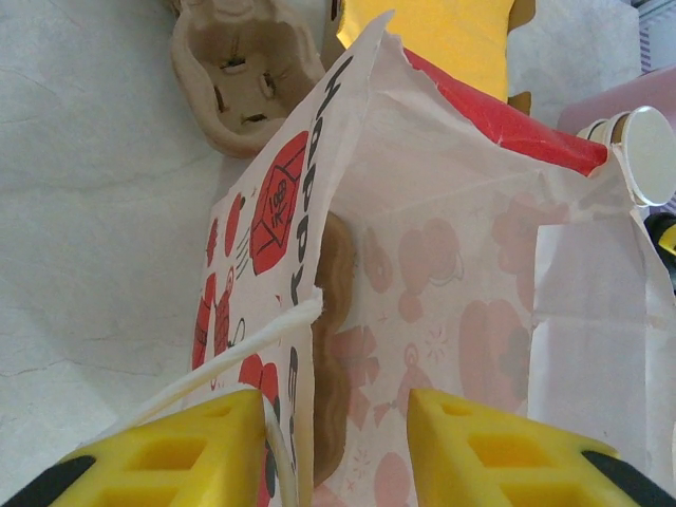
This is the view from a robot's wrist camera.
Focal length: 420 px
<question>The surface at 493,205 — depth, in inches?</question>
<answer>Somewhere near 8.0 in.</answer>
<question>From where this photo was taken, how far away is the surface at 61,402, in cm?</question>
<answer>Depth: 27.6 cm.</answer>
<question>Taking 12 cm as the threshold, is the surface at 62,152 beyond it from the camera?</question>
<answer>yes</answer>
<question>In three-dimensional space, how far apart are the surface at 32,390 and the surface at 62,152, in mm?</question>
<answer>Around 161 mm, point to point.</answer>
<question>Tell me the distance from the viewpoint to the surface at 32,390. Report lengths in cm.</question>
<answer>Approximately 26.9 cm.</answer>
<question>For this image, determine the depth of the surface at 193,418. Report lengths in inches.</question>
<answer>It's about 3.0 in away.</answer>
